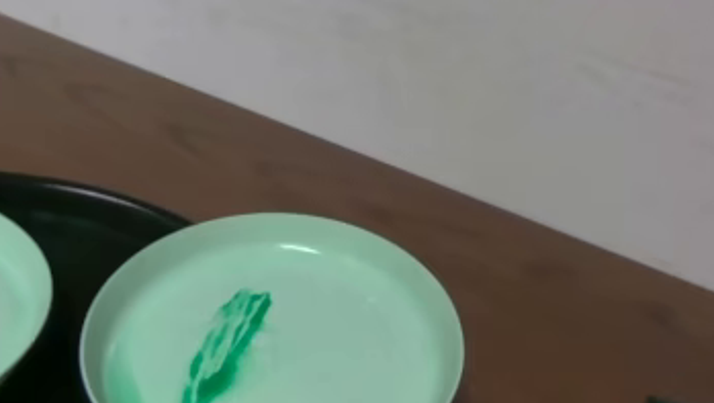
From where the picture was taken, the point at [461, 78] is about 58.4cm away.
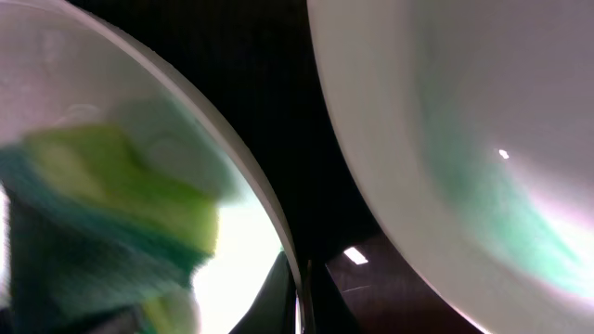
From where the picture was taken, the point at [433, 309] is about 9.9cm away.
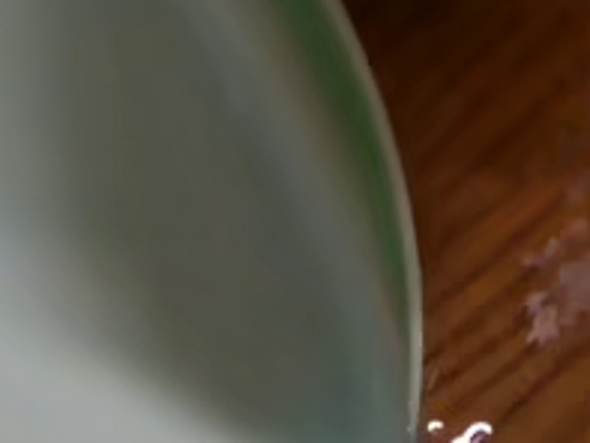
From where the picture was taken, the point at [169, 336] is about 14.4cm away.
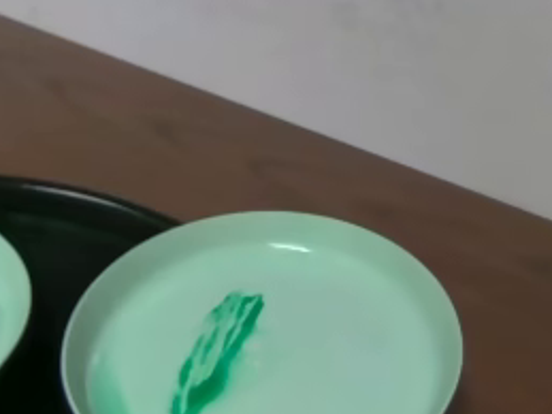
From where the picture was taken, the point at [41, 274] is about 38.7cm away.
